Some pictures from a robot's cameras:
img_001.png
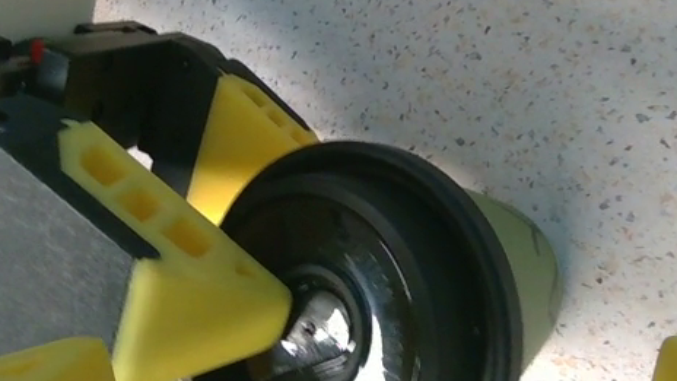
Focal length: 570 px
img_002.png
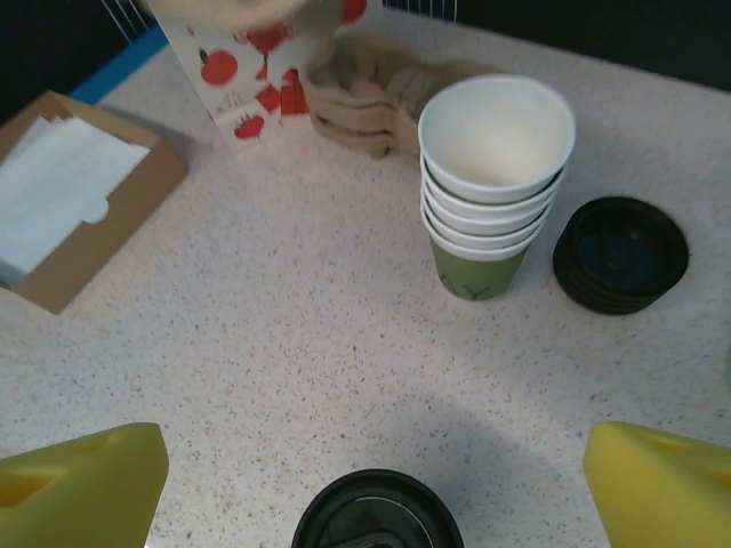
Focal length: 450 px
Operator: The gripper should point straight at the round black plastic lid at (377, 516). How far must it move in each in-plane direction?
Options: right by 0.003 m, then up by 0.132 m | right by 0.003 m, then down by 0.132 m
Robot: right by 0.003 m, then down by 0.132 m
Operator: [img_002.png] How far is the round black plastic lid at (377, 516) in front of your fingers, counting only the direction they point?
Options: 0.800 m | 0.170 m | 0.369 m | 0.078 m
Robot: 0.078 m
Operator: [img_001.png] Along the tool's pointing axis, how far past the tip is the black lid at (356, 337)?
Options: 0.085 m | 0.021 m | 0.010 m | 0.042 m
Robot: 0.021 m
